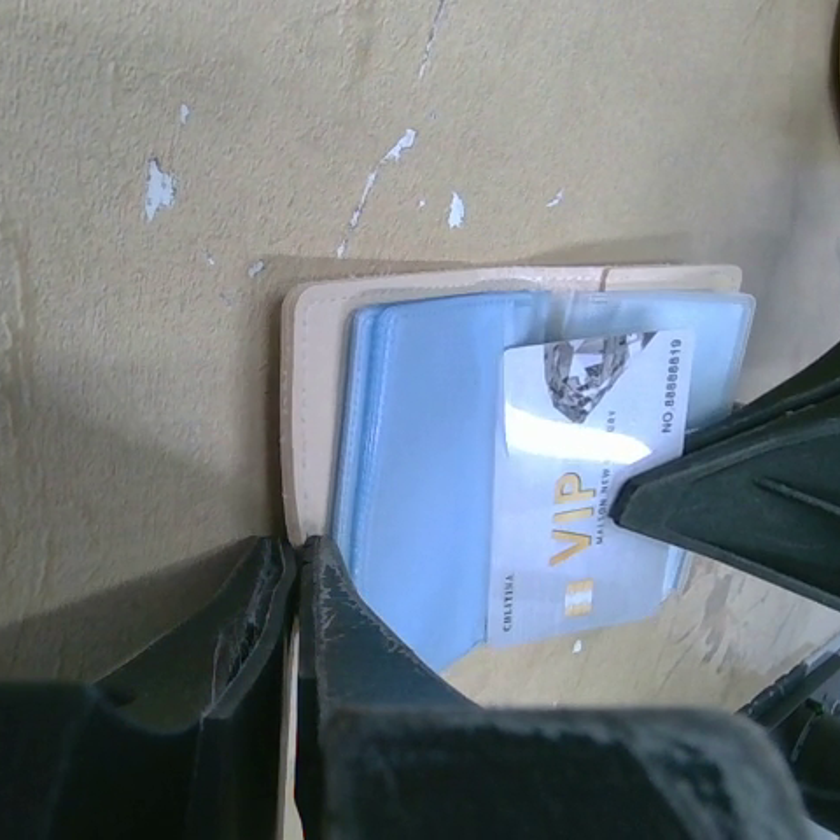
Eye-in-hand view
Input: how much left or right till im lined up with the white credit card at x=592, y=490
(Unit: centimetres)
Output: The arm's lateral step to align the jaws with the white credit card at x=592, y=490 is 7.4 centimetres to the right.
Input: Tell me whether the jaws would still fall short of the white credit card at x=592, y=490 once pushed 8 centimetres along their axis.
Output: No
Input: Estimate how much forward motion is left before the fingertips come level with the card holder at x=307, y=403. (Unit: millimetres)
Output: Along the tool axis, the card holder at x=307, y=403 sits beyond the tool tip by 18 millimetres.
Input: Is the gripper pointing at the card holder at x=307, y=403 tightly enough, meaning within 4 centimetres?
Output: Yes
